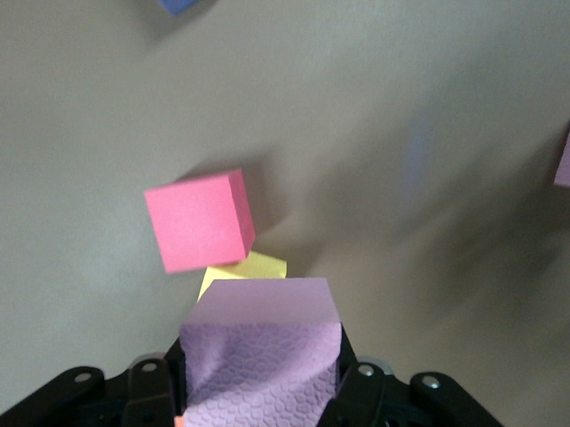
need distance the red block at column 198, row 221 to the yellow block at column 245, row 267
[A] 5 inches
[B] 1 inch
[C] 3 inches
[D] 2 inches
[D]

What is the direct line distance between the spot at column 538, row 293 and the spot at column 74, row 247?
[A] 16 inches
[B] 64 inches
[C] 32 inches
[A]

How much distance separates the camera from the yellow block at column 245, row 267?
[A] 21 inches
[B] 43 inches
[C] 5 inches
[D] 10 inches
[D]

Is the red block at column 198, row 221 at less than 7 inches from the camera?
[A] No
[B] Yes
[A]

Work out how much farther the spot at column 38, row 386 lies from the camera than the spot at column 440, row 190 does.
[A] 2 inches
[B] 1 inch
[A]

